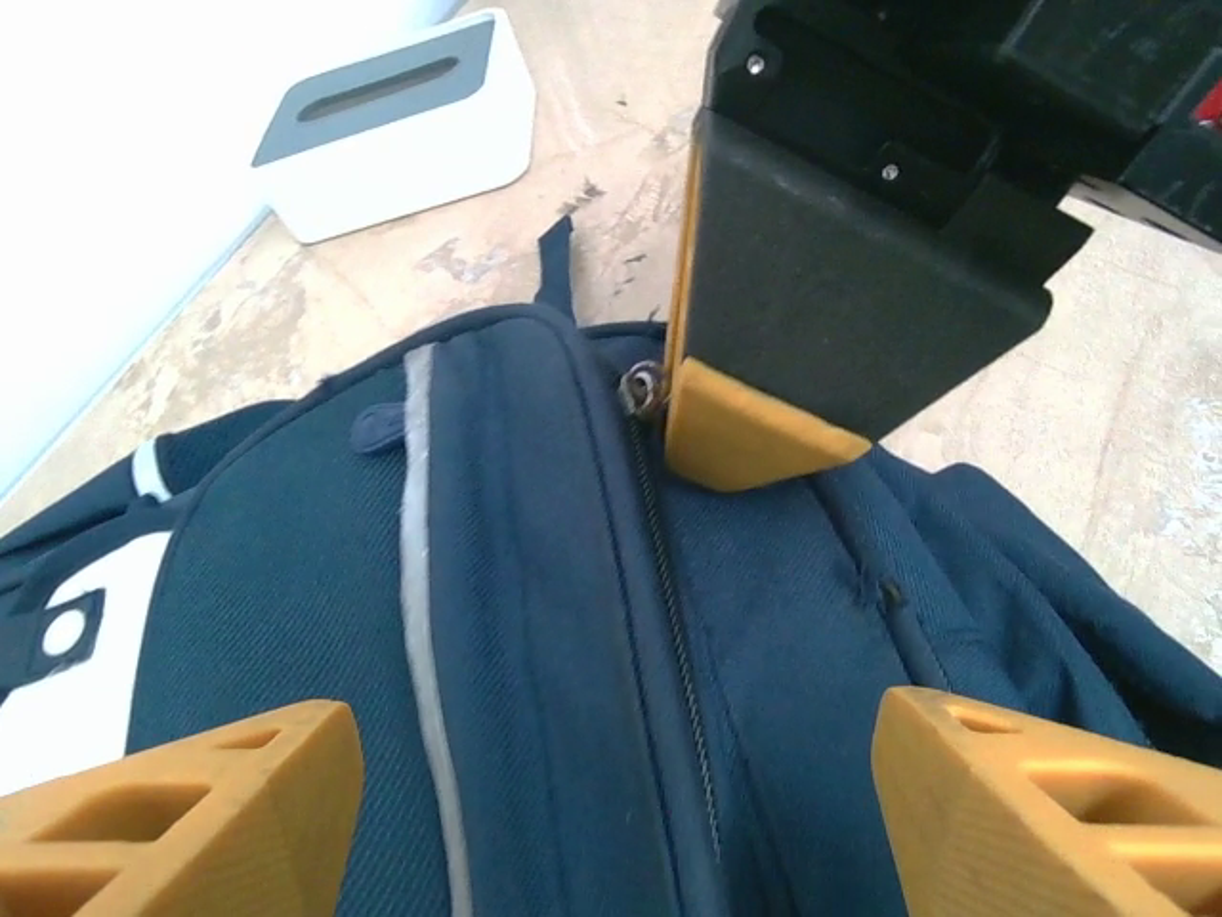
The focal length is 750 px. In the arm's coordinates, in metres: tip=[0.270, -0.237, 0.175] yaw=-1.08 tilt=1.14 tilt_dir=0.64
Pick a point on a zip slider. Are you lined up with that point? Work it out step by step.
Zip slider: at (646, 392)
Spot straight below the gripper: (784, 895)
Offset right in the picture ~ 0.002 m
Offset up in the picture ~ 0.074 m
Picture right, in the arm's axes = (cos(yaw), sin(yaw)) = (cos(-1.08), sin(-1.08)) = (0.471, -0.882)
Picture up, in the arm's axes = (-sin(yaw), cos(yaw)) = (0.882, 0.471)
Move = offset right * picture right + offset up * picture up = 0.002 * (0.471, -0.882) + 0.074 * (0.882, 0.471) = (0.066, 0.033) m
Goal = tip + move = (0.270, -0.237) + (0.066, 0.033) = (0.336, -0.204) m
Length of the move = sqrt(0.066**2 + 0.033**2) = 0.074 m
Lined up (within 0.02 m)? 0.074 >= 0.02, so no
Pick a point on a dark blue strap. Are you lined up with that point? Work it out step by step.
Dark blue strap: at (554, 277)
Spot straight below the gripper: (784, 895)
Offset right in the picture ~ -0.079 m
Offset up in the picture ~ 0.288 m
Picture right, in the arm's axes = (cos(yaw), sin(yaw)) = (cos(-1.08), sin(-1.08)) = (0.471, -0.882)
Picture up, in the arm's axes = (-sin(yaw), cos(yaw)) = (0.882, 0.471)
Move = offset right * picture right + offset up * picture up = -0.079 * (0.471, -0.882) + 0.288 * (0.882, 0.471) = (0.217, 0.205) m
Goal = tip + move = (0.270, -0.237) + (0.217, 0.205) = (0.487, -0.032) m
Length of the move = sqrt(0.217**2 + 0.205**2) = 0.299 m
Lined up (within 0.02 m)? 0.299 >= 0.02, so no
